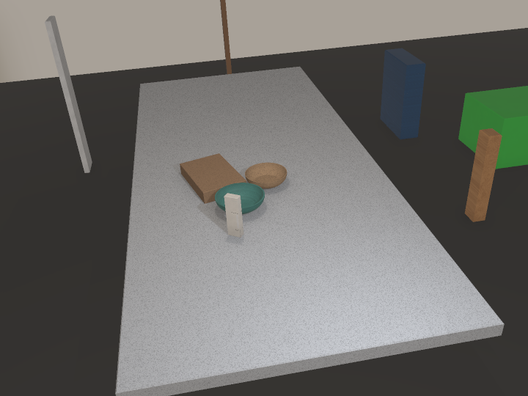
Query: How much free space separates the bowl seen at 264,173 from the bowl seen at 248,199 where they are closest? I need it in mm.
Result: ~13 millimetres.
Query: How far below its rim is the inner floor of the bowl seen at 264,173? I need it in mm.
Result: ~26 millimetres.
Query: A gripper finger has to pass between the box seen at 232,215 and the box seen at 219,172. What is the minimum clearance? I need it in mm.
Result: ~134 millimetres.
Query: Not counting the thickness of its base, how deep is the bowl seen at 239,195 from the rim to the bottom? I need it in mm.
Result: ~30 millimetres.
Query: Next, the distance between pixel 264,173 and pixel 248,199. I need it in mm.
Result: ~119 millimetres.
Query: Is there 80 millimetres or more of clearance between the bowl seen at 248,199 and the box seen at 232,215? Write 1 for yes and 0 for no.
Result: 0
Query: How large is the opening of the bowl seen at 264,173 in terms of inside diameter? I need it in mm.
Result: ~99 millimetres.
